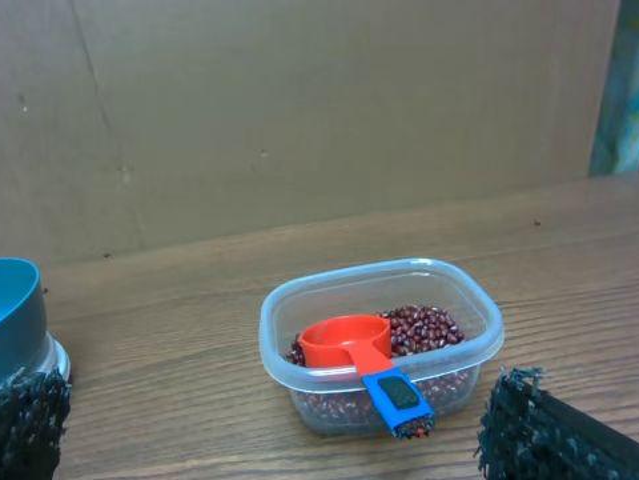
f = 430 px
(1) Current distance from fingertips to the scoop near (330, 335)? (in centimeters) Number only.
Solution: 24.8
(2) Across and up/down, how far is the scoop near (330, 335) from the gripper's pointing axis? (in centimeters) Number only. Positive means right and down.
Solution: 3.7, 13.7
